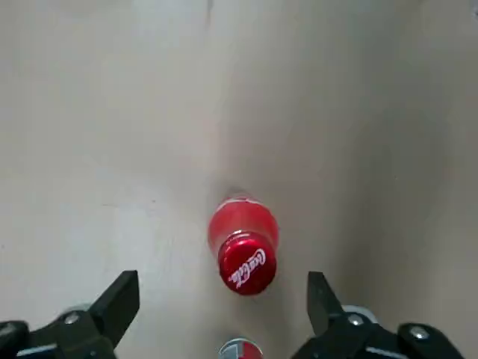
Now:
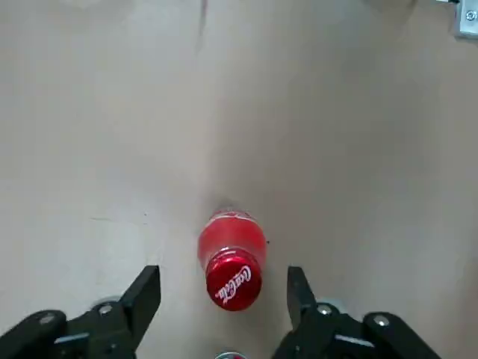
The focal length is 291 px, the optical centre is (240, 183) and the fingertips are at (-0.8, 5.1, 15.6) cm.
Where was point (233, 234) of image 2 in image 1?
[245, 218]
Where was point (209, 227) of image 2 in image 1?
[219, 212]
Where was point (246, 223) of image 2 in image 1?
[257, 207]
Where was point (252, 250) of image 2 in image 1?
[265, 234]
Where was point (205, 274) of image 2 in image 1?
[217, 258]
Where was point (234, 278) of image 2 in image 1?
[248, 261]
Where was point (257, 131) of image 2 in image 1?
[266, 119]
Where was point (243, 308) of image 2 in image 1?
[258, 292]
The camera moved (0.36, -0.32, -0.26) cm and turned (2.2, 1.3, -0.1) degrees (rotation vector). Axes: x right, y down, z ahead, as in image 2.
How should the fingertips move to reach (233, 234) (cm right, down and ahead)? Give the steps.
In image 1: (245, 218)
Lens distortion: small
Corrected for the turn = (245, 218) rotated by (-2.2, -1.3, 0.1) degrees = (238, 229)
Parallax in x = 238 - 233 = 5 px, too small to triangulate
Estimated depth ≈ 17.5 cm
Right of the camera = (x - centre x) × depth / focal length = (233 - 240) × 17.5 / 291 = -0.4 cm
Down from the camera = (y - centre y) × depth / focal length = (234 - 183) × 17.5 / 291 = 3.1 cm
From the fingertips = (right, down, depth) - fingertips = (-0.4, 3.1, 17.5) - (-0.8, 5.1, 15.6) = (0.4, -2.0, 1.9) cm
Would closing now pinch that exact spot? no
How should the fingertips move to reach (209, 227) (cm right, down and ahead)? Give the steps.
In image 1: (219, 212)
Lens distortion: small
Corrected for the turn = (219, 212) rotated by (-2.2, -1.3, 0.1) degrees = (212, 223)
Parallax in y = 223 - 227 = -4 px, too small to triangulate
Estimated depth ≈ 20.2 cm
Right of the camera = (x - centre x) × depth / focal length = (209 - 240) × 20.2 / 291 = -2.2 cm
Down from the camera = (y - centre y) × depth / focal length = (227 - 183) × 20.2 / 291 = 3.1 cm
From the fingertips = (right, down, depth) - fingertips = (-2.2, 3.1, 20.2) - (-0.8, 5.1, 15.6) = (-1.4, -2.0, 4.6) cm
Would closing now pinch that exact spot? no
